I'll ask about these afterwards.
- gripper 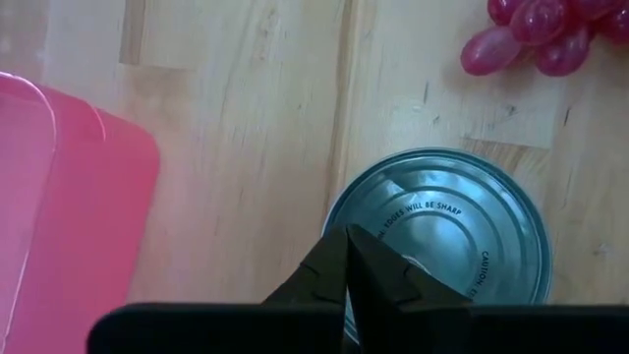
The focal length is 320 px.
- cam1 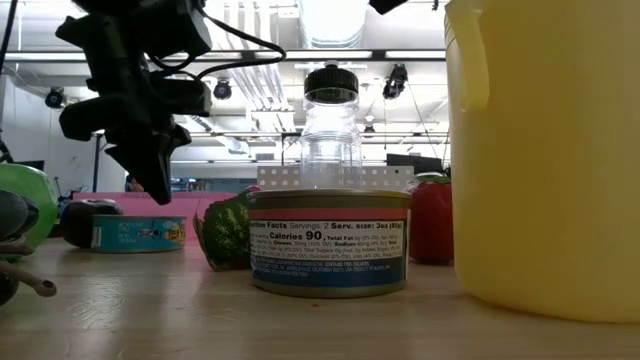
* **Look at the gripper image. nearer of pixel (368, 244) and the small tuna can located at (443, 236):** pixel (368, 244)
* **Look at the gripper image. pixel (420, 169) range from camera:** 0.121 m
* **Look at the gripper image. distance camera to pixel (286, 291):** 0.063 m
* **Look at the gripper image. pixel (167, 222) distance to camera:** 0.165 m
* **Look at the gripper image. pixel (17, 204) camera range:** 0.175 m
